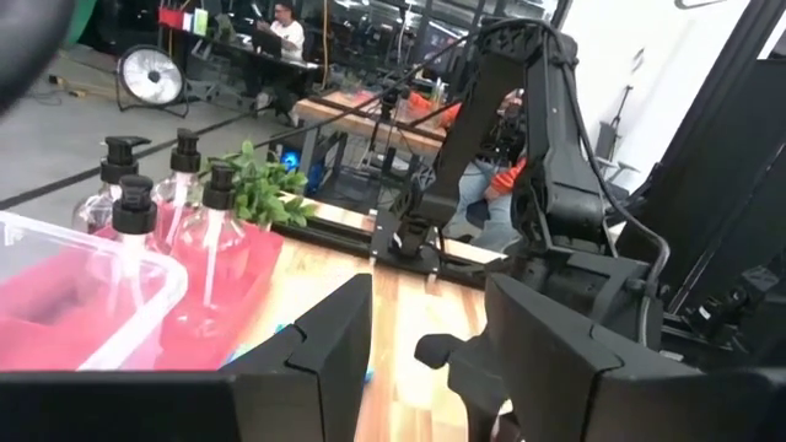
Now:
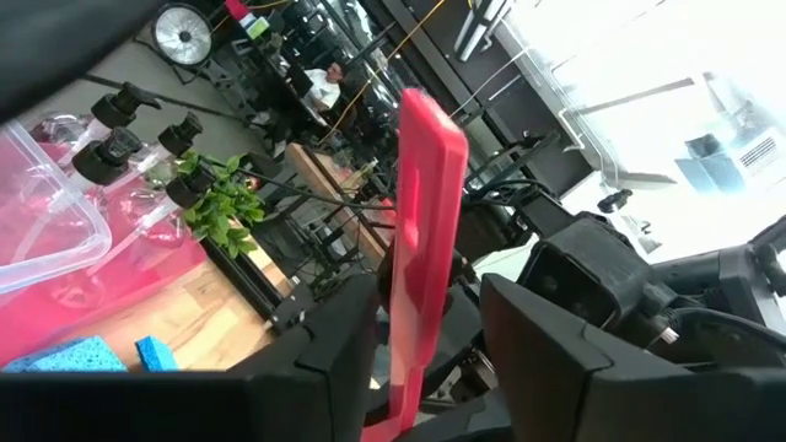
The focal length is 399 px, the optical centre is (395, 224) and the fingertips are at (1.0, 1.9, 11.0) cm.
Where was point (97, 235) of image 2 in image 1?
[171, 272]
